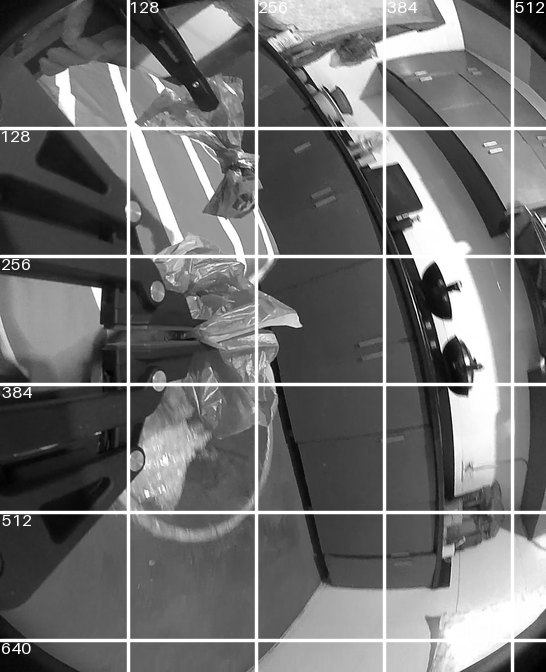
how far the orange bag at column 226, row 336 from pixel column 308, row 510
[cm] 152.3 cm
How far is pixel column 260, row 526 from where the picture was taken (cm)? 91.9 cm
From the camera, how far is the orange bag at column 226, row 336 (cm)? 11.8 cm
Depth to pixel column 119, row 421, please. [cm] 6.0 cm
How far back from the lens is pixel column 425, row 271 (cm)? 112.9 cm
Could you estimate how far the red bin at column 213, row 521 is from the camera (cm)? 25.0 cm
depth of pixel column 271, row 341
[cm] 13.3 cm
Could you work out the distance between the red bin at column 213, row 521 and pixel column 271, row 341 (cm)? 26.3 cm
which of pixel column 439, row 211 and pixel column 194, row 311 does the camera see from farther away Pixel column 439, row 211
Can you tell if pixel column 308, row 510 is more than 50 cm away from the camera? Yes
